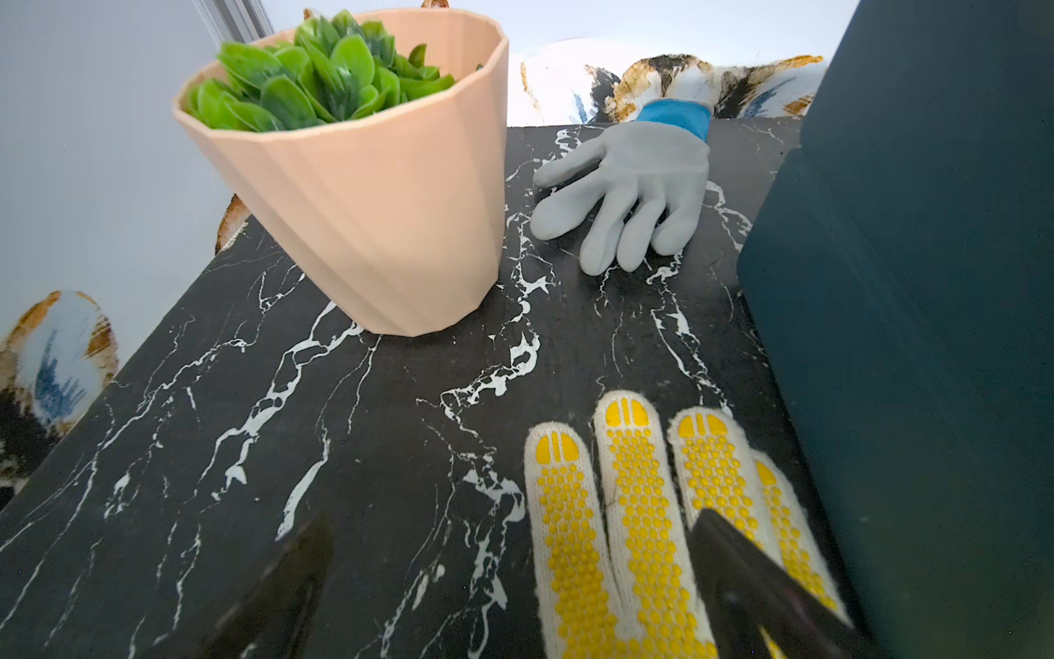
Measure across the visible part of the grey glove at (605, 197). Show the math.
Real size ≈ 10.4 cm
Edge pixels: (551, 196), (703, 200)
Size in the image = √((703 - 551)² + (200 - 196)²) = 152 px
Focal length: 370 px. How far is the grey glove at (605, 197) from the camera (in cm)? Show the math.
Distance = focal length × real size / size in the image = 370 × 10.4 / 152 = 25.3 cm
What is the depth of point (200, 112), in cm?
13.6
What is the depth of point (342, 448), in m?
0.179
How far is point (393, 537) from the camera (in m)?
0.154
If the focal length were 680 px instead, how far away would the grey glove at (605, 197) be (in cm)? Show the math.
Distance = focal length × real size / size in the image = 680 × 10.4 / 152 = 46.5 cm
